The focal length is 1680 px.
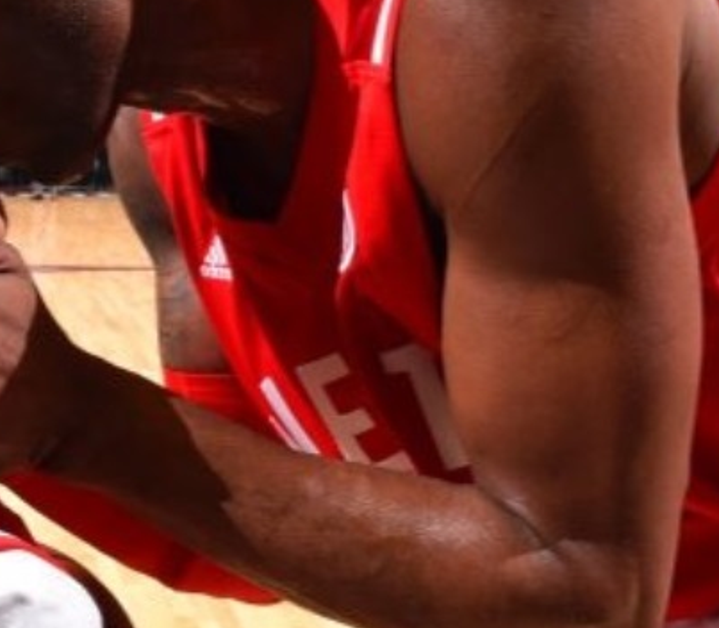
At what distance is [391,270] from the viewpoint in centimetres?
112

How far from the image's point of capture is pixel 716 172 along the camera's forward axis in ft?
3.57

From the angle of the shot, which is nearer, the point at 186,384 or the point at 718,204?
the point at 718,204

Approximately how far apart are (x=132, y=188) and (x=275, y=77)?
355 millimetres

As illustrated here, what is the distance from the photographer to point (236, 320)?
136 centimetres

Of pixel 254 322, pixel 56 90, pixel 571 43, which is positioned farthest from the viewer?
pixel 254 322

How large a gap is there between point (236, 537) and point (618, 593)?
226 millimetres

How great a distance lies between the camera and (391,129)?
41.6 inches

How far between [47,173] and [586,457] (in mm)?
484

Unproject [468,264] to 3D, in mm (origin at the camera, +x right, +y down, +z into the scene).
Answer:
(65, -30, 1004)

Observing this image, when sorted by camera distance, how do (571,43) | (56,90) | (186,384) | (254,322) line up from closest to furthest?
(571,43), (56,90), (254,322), (186,384)

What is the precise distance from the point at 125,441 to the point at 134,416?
0.05ft

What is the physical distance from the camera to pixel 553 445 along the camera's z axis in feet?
3.20

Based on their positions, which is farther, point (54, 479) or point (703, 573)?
point (703, 573)

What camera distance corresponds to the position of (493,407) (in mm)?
991

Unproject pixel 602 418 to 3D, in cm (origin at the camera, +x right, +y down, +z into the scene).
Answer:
(14, 6, 97)

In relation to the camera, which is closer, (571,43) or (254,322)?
(571,43)

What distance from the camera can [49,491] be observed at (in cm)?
132

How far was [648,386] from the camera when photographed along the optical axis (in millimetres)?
975

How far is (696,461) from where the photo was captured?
122cm

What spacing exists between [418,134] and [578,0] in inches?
5.4

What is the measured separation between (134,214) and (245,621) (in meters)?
3.20

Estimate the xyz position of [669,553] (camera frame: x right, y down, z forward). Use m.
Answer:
(0.19, 0.14, 1.01)
